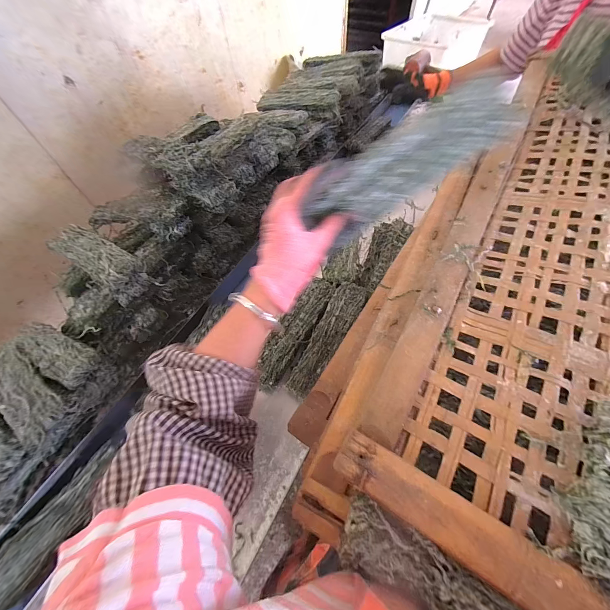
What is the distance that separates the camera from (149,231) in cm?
51.3

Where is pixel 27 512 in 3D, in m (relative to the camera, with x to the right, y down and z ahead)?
(-0.386, 0.289, 0.373)

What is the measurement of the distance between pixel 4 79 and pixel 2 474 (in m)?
1.000

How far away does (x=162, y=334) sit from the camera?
0.520 m

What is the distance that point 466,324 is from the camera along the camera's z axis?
26.3cm

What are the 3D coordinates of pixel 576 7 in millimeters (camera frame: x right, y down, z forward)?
(560, -613, 553)

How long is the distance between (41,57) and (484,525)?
134.6 cm

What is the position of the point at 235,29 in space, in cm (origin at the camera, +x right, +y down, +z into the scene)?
(-30.9, -123.5, 120.0)

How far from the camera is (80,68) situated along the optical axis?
2.736 ft

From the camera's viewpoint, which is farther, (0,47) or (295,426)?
(0,47)

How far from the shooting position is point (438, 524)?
0.612 feet

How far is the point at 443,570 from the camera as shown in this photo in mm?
189

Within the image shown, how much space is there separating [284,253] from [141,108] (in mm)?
1229

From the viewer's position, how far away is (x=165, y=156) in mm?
442

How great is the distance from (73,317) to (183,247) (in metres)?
0.205

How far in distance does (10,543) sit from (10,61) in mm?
1109

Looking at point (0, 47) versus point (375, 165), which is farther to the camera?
point (0, 47)

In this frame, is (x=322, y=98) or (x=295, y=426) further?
(x=322, y=98)

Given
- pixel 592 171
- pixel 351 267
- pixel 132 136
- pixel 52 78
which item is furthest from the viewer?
pixel 132 136

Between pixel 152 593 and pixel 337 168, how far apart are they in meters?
0.338

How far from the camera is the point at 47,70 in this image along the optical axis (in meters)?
0.780

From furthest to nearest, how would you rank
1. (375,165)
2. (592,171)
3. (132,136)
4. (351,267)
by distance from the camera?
(132,136) → (351,267) → (592,171) → (375,165)

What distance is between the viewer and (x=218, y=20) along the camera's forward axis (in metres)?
1.117
